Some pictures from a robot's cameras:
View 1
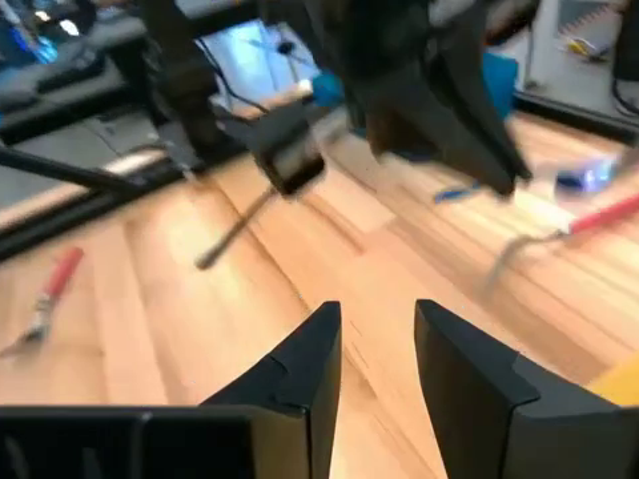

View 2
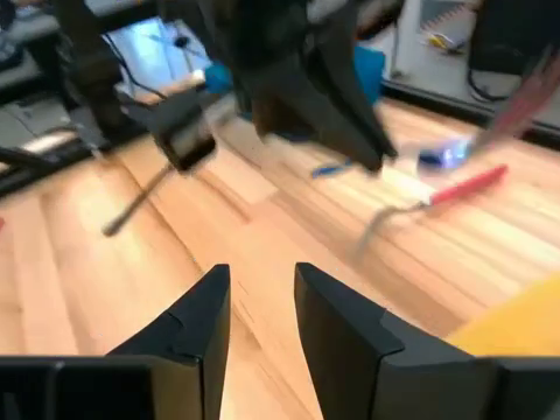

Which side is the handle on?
right

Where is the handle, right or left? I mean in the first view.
right

